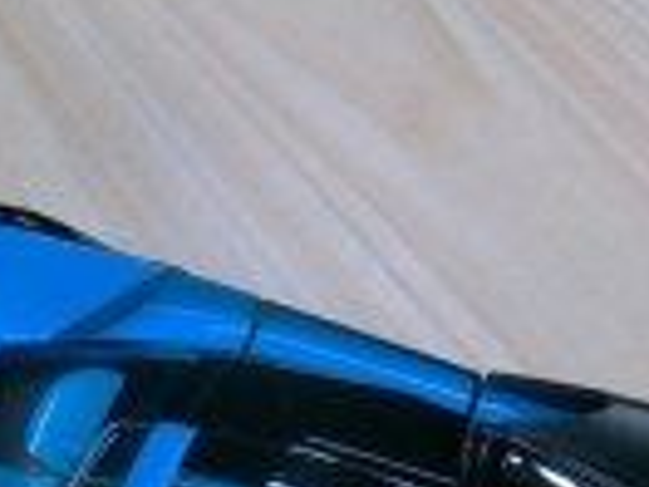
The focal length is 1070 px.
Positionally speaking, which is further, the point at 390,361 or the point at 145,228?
the point at 145,228

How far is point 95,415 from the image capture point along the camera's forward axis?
106mm

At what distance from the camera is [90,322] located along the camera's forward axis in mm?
115

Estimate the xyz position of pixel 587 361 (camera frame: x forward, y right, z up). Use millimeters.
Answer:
(147, 35, -16)

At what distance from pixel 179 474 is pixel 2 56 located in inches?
4.49

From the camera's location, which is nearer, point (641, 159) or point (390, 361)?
point (390, 361)

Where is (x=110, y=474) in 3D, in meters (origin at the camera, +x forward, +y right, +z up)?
(0.092, -0.019, -0.020)

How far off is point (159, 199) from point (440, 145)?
4.6 cm

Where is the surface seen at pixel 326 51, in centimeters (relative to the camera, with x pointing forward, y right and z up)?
(18.8, 0.0, 3.3)

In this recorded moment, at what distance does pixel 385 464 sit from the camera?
3.73 inches

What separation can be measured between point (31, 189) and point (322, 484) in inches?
3.45

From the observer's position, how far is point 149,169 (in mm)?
165

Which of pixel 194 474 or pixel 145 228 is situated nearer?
pixel 194 474

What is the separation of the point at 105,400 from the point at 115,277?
16 mm

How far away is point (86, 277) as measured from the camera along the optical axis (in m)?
0.12

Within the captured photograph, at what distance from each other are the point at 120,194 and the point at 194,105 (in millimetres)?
23

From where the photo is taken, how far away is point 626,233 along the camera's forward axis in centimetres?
16.4

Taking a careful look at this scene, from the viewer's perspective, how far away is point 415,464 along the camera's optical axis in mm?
95

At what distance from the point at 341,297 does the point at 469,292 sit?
1.8 cm

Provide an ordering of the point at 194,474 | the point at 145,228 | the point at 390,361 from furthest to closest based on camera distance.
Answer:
the point at 145,228 > the point at 390,361 > the point at 194,474

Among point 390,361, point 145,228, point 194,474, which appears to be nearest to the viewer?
point 194,474

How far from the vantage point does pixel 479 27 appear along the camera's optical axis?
0.20m

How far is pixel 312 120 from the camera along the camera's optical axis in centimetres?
17.6
